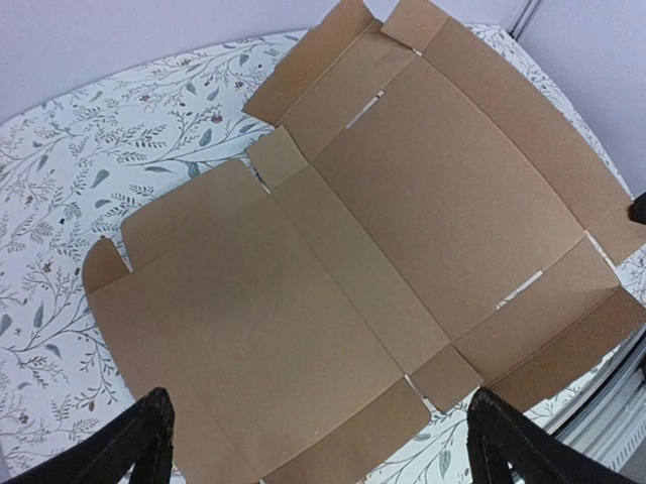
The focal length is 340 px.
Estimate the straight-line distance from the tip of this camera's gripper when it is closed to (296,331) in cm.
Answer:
24.8

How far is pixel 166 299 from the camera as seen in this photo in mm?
331

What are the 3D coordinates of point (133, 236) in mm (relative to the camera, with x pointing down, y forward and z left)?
(0, 352, 211)

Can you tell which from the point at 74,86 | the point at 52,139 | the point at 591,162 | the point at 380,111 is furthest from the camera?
the point at 74,86

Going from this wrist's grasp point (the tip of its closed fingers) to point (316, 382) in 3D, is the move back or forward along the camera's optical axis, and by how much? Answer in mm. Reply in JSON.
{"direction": "forward", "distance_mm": 225}

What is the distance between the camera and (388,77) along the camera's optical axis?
33.7 cm

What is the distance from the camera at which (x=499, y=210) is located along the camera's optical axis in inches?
11.87

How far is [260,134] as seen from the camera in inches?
16.85

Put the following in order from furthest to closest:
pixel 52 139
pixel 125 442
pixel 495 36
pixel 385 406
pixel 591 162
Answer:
pixel 495 36 → pixel 52 139 → pixel 385 406 → pixel 591 162 → pixel 125 442

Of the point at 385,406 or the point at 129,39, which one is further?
the point at 129,39

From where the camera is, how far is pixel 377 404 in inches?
12.31

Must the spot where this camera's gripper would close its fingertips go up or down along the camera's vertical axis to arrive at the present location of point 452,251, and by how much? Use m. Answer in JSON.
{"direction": "up", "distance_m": 0.038}

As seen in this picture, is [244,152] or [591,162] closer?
[591,162]

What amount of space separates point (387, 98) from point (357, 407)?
0.321 m

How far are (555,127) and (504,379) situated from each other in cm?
25.8

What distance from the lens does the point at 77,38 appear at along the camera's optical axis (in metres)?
0.365

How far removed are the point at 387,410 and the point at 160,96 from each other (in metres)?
0.502

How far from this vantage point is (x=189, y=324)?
32.4 cm

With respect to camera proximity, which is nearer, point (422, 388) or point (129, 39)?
point (422, 388)

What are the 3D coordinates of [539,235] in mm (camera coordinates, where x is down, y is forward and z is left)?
(-1, 283, -210)

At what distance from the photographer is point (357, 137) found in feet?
1.210

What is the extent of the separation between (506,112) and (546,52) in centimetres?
61.9

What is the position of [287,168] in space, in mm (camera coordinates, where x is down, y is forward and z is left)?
(-81, 404, 39)

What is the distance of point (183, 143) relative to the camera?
1.345ft

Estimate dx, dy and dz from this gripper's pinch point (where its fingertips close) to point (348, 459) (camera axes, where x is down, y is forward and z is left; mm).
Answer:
(164, 194, -28)

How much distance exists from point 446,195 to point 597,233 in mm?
158

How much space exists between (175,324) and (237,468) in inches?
6.22
